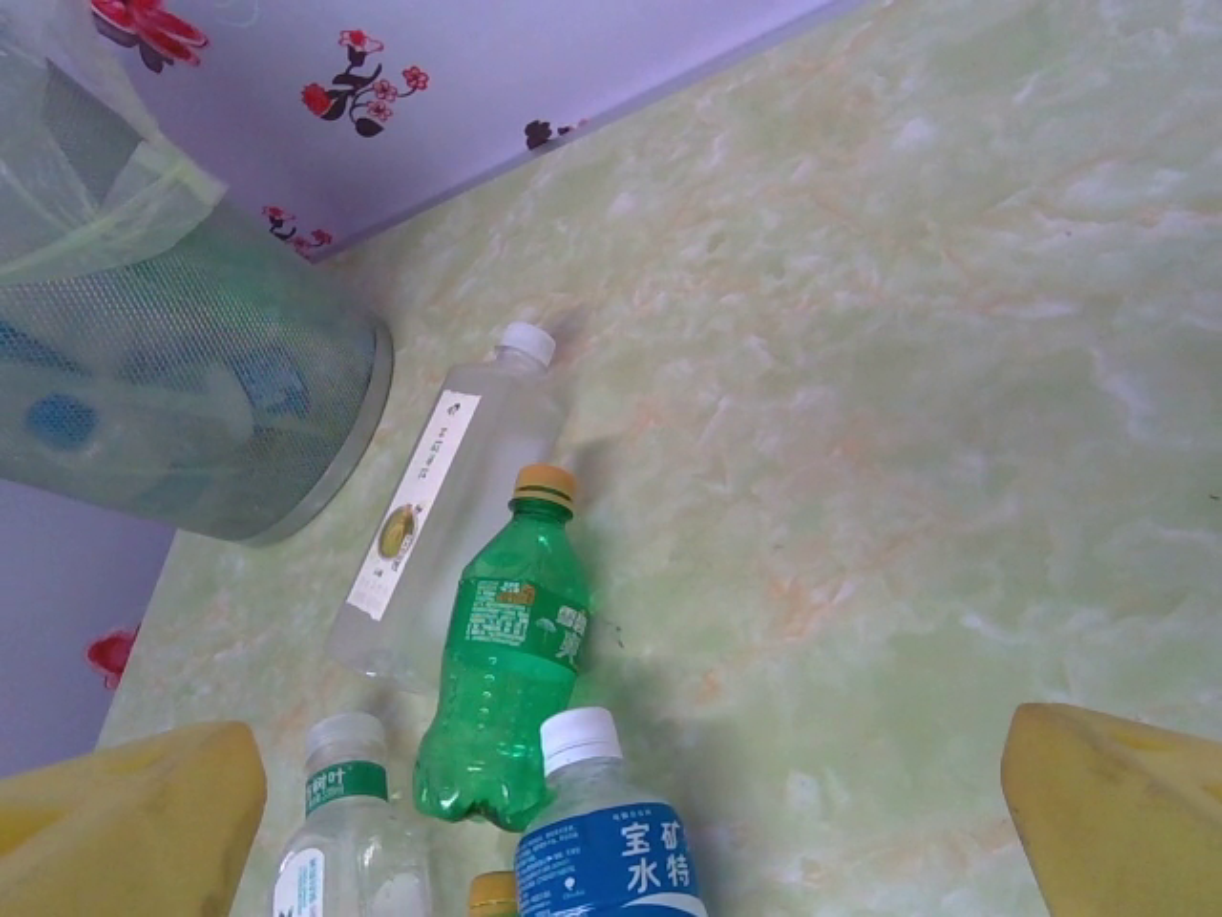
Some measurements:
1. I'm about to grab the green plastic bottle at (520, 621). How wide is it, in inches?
2.3
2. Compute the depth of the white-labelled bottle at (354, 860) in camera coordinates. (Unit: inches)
12.7
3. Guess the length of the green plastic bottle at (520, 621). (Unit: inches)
6.1
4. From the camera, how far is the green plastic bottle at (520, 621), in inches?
12.4
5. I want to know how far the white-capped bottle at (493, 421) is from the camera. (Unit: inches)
15.2
